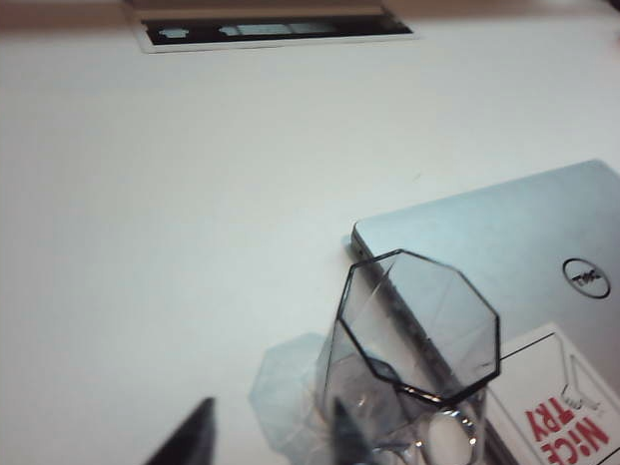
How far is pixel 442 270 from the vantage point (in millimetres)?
239

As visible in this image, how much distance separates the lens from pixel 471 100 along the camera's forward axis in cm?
57.9

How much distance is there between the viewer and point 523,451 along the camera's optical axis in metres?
0.262

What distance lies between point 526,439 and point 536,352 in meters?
0.064

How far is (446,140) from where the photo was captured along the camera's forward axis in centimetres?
50.7

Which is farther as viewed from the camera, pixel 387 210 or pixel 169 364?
pixel 387 210

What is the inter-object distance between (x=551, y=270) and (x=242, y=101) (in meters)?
0.339

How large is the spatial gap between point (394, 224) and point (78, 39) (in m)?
0.408

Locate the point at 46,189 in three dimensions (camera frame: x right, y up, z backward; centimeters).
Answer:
(-20.4, 3.4, -35.7)

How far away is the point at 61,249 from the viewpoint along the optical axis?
323 millimetres

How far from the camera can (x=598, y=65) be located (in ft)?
2.417

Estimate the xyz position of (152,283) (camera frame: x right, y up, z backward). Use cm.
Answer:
(-11.0, -3.6, -31.7)

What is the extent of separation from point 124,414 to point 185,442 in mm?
203

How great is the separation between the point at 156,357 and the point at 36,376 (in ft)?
0.213

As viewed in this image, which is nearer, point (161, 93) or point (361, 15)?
point (161, 93)

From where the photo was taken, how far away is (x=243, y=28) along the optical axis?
596 millimetres

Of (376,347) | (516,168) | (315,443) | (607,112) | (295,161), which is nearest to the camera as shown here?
(315,443)

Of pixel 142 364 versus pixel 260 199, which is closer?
pixel 142 364

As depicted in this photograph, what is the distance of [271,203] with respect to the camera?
39.0cm

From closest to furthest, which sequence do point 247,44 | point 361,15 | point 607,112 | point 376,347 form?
point 376,347 < point 247,44 < point 607,112 < point 361,15

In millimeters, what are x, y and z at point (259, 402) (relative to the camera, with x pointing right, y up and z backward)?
(-31, -103, -276)

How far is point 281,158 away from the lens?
0.434 metres

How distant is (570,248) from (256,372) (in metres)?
0.286
